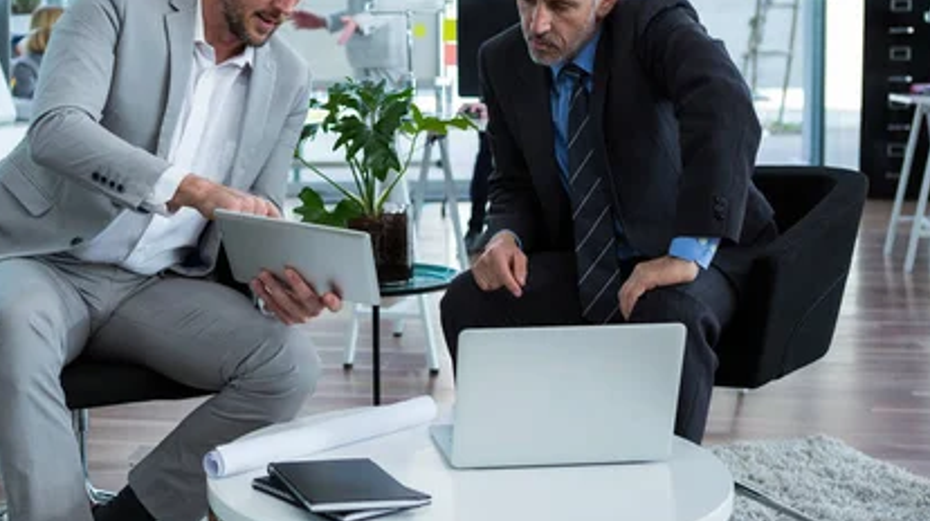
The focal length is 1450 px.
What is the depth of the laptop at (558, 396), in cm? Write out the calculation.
Endpoints: (432, 430), (675, 422)
True size ≈ 32.6 cm
Size in the image = √((675 − 432)² + (430 − 422)²) = 243 px
Depth = focal length × true size / size in the image = 1450 × 32.6 / 243 = 194.5 cm
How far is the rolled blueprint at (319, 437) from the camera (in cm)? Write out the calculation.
Endpoints: (203, 467), (434, 401)
True size ≈ 34.3 cm
Size in the image = √((434 − 203)² + (467 − 401)²) = 240 px
Depth = focal length × true size / size in the image = 1450 × 34.3 / 240 = 207.2 cm
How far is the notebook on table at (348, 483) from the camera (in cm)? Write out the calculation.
Endpoints: (267, 469), (430, 499)
True size ≈ 21.0 cm
Size in the image = √((430 − 267)² + (499 − 469)²) = 166 px
Depth = focal length × true size / size in the image = 1450 × 21.0 / 166 = 183.4 cm
